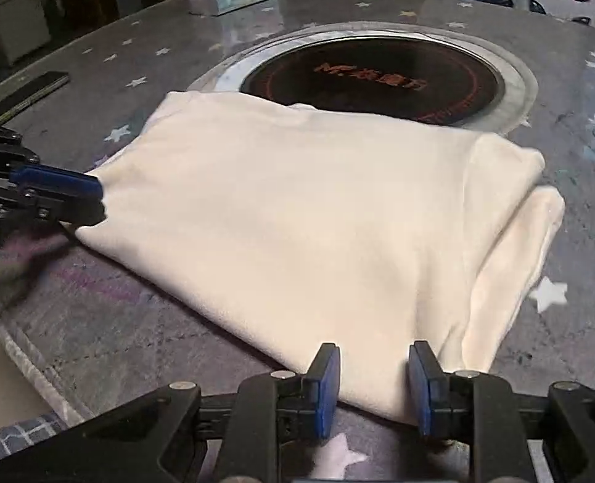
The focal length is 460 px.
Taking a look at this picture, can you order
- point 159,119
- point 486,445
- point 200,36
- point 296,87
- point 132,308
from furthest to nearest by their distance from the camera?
1. point 200,36
2. point 296,87
3. point 159,119
4. point 132,308
5. point 486,445

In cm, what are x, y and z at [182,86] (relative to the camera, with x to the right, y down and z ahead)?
(-11.7, -15.0, 42.6)

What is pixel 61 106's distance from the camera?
1.484ft

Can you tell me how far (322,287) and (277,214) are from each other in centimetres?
4.9

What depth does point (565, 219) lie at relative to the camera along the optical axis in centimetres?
22.3

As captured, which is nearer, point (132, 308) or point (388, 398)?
point (388, 398)

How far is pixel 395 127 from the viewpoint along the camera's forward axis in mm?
260

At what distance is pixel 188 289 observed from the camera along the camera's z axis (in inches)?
8.22

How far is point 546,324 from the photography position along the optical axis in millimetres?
177

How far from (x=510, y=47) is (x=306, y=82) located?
9.06 inches

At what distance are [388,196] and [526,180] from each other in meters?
0.073

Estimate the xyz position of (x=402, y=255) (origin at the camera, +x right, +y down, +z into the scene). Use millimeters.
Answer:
(45, 6, 191)

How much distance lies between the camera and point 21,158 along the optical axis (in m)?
0.237

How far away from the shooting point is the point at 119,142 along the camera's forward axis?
0.355 meters

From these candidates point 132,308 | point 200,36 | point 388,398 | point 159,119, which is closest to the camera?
point 388,398

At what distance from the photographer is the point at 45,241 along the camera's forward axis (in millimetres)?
274

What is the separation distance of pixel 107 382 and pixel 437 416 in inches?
6.13

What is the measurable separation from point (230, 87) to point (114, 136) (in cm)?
11.8

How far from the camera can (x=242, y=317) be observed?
0.193 m

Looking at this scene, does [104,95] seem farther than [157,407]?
Yes

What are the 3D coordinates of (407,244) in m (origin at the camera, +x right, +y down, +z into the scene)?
(0.047, 0.001, 0.194)

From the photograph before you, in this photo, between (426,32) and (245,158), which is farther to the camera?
(426,32)

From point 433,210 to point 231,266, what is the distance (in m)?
0.096
